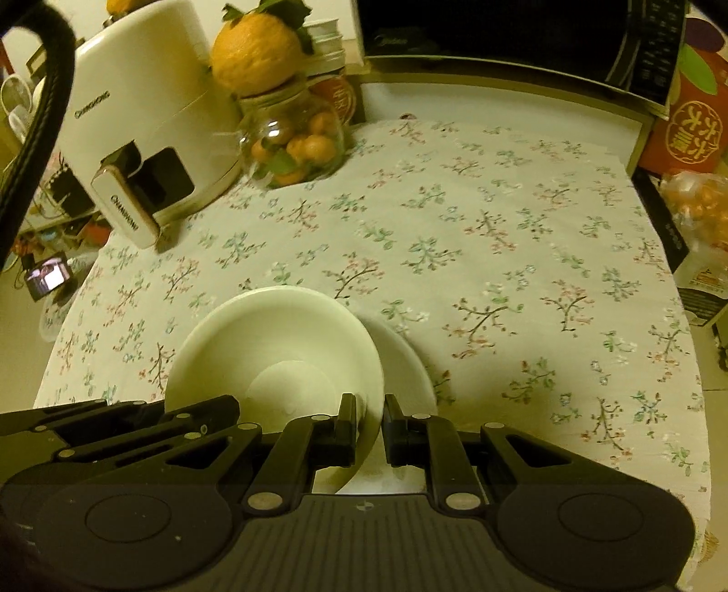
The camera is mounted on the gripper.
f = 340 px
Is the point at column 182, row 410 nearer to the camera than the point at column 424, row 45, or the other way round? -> point at column 182, row 410
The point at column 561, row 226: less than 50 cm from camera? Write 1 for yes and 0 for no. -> 1
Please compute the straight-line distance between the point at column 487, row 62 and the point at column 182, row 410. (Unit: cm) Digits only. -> 56.6
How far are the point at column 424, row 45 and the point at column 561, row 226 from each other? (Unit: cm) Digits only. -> 28.2
